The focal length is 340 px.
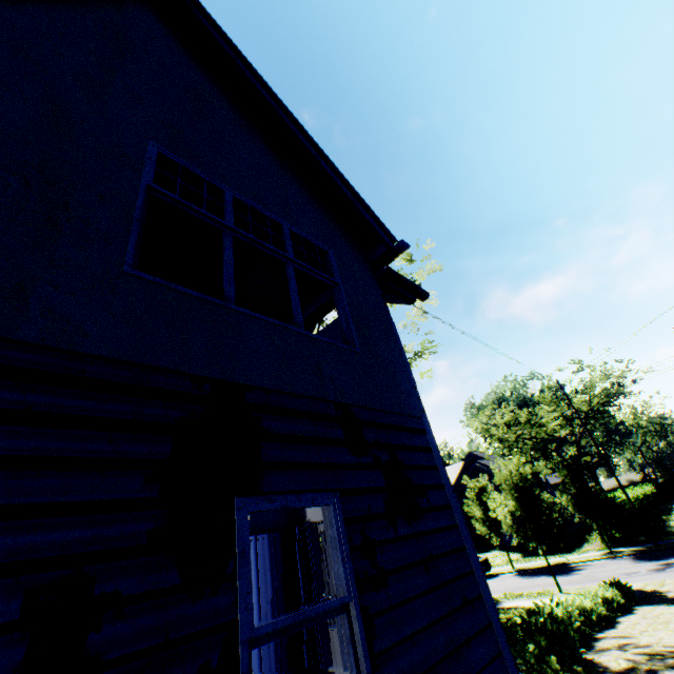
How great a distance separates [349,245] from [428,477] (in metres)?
4.20

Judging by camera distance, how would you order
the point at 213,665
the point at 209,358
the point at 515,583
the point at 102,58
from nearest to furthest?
the point at 213,665
the point at 209,358
the point at 102,58
the point at 515,583

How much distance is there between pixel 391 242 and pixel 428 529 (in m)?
4.88

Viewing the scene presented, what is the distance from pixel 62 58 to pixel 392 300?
21.4 feet

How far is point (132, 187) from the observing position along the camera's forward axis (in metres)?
3.26

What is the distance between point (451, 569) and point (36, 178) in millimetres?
5248

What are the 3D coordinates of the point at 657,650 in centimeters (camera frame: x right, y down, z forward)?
(610, 596, 641)

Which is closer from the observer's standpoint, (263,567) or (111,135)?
(111,135)

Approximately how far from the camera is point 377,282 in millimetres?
6578

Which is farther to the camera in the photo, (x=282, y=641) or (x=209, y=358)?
(x=282, y=641)

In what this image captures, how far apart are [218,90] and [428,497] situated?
724 centimetres

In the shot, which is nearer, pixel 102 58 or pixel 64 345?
pixel 64 345

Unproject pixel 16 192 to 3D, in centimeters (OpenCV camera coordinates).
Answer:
(-233, -105, 244)

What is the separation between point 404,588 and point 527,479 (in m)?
18.6

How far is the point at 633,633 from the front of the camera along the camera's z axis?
26.0 feet

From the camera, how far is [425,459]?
4.39m

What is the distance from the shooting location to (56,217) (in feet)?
8.39

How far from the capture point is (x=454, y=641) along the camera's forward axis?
3125mm

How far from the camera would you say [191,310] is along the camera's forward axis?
299 centimetres

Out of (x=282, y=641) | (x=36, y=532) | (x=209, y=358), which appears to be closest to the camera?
(x=36, y=532)

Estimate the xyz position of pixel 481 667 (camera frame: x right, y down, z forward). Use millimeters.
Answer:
(1375, 3134, 3199)

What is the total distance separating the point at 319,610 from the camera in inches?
94.3

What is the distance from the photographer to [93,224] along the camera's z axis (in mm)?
2748
